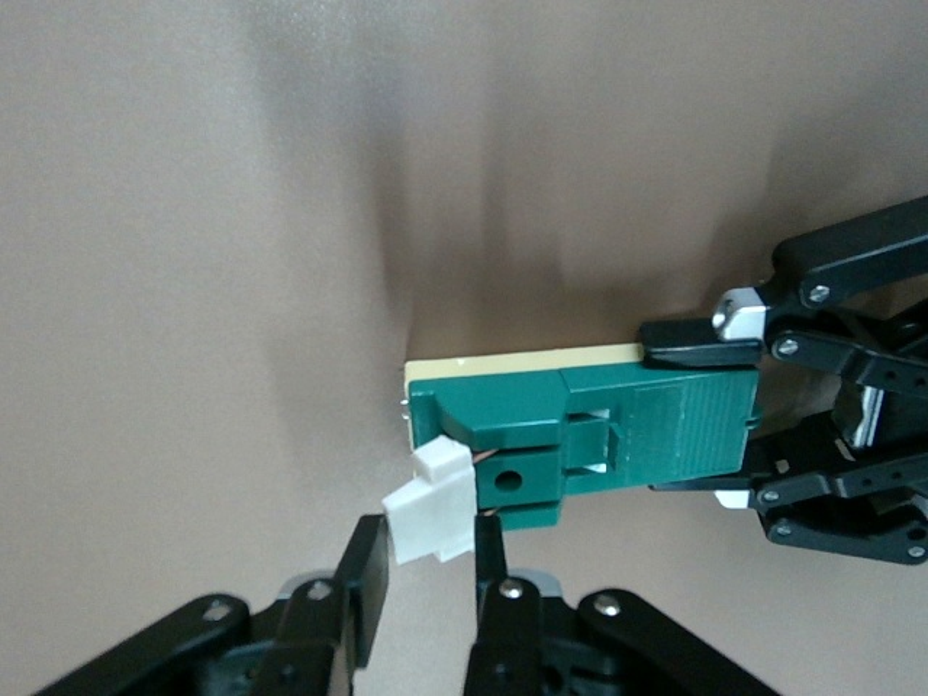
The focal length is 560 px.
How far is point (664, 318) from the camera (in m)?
0.207
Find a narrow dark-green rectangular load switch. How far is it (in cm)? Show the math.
Pixel: (572, 421)
Endpoints: (579, 348), (590, 492)
Apparent span = √((590 - 579)² + (492 - 348)²) = 144 px
True span ≈ 5.2 cm
Depth = focal length · true span / apparent span = 560 · 5.2 / 144 = 20.2 cm
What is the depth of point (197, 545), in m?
0.231
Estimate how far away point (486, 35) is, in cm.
16.4
